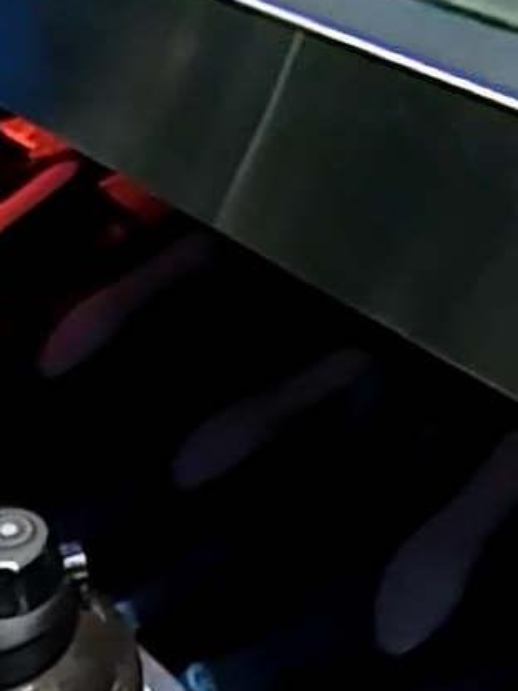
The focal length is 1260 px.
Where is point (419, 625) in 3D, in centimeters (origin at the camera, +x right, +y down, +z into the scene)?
(10.5, 18.4, 82.2)

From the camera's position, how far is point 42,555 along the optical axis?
495mm

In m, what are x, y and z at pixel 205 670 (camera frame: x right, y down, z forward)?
(-0.034, 0.203, 0.777)

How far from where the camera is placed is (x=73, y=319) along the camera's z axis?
1084 millimetres

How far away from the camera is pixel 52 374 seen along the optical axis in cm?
106.7

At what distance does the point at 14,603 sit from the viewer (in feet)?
1.589

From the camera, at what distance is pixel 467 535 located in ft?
2.770

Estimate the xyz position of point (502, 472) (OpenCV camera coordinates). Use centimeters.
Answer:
(16.6, 8.7, 86.4)

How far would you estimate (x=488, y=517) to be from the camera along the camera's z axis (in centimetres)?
85.0

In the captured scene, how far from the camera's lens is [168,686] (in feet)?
2.321

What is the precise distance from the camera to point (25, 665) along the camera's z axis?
1.619ft

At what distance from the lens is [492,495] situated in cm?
85.5
